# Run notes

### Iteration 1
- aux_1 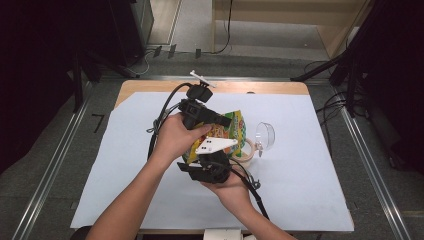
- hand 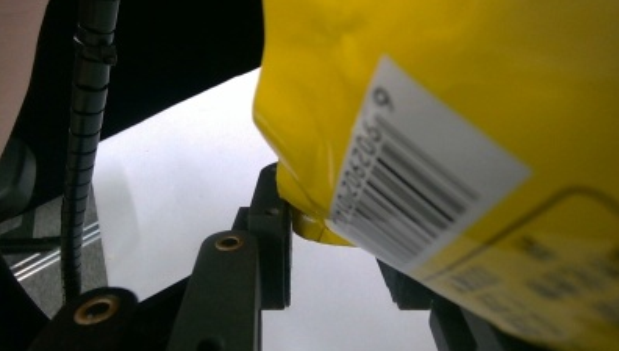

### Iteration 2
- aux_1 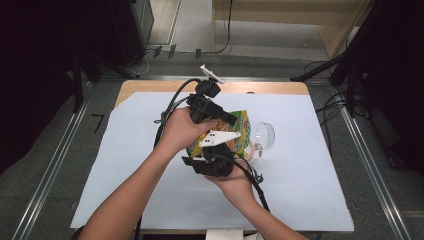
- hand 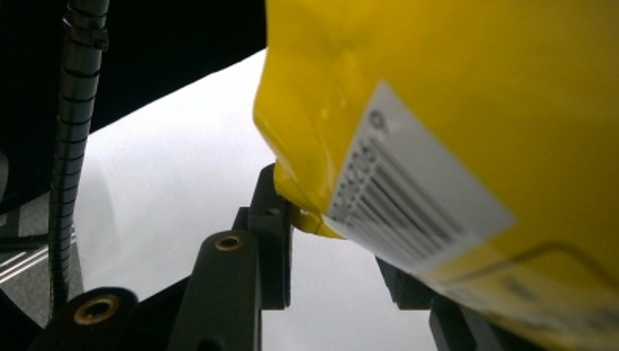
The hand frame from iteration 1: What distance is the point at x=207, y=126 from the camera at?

Around 0.346 meters.

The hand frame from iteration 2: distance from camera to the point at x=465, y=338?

The point at x=465, y=338 sits about 0.070 meters away.

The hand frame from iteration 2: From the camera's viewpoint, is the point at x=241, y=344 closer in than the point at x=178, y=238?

yes

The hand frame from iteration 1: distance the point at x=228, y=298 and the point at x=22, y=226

Best guess: 1.507 meters.

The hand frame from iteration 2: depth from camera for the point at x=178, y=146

The camera is 0.325 meters from the point at x=178, y=146.

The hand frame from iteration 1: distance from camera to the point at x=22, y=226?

Roughly 1.178 meters from the viewpoint.

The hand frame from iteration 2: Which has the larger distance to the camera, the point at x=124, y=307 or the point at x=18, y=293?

The point at x=18, y=293 is the more distant one.

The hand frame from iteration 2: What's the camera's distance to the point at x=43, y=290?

Around 0.998 meters.

